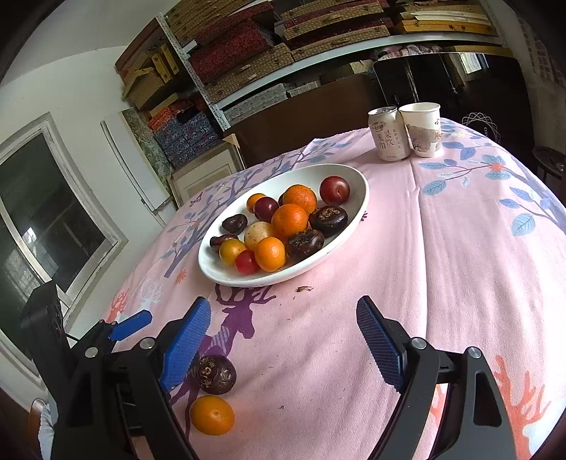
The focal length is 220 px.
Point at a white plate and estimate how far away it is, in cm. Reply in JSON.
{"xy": [309, 176], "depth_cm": 36.7}
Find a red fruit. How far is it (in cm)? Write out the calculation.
Location: (335, 189)
Opposite edges: (319, 190), (350, 190)
Span in pixels = 350 - 319 = 31 px
Actual span ~ 4.0 cm
Depth = focal length * actual span / span in pixels = 220 * 4.0 / 31 = 28.4 cm
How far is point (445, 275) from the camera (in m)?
0.147
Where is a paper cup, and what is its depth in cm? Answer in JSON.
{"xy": [421, 117], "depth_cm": 24.0}
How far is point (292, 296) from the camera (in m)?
0.218
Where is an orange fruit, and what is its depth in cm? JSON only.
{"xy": [211, 412], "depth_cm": 11.8}
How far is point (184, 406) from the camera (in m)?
0.157
